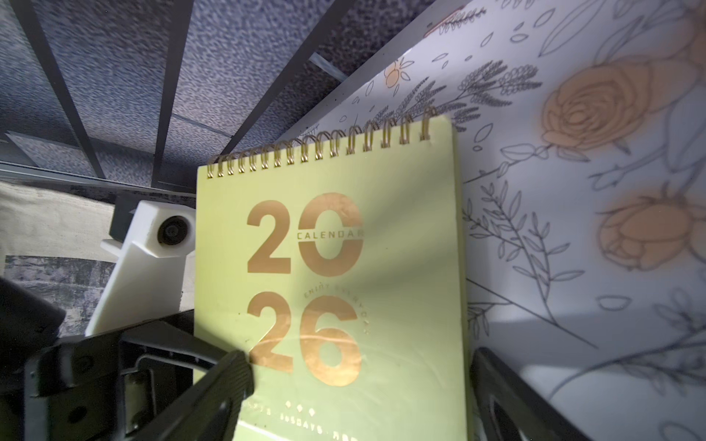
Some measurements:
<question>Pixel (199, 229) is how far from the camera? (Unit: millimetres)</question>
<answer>133 millimetres</answer>
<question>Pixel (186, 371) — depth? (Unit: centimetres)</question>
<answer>13.8 centimetres</answer>
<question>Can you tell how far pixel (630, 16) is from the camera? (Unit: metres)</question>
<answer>0.076 metres</answer>
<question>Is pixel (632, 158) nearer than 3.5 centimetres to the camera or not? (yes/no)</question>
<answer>no</answer>
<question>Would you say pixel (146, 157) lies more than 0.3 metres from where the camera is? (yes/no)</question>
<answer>yes</answer>
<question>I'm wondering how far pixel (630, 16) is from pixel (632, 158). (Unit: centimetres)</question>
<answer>4.2 centimetres</answer>
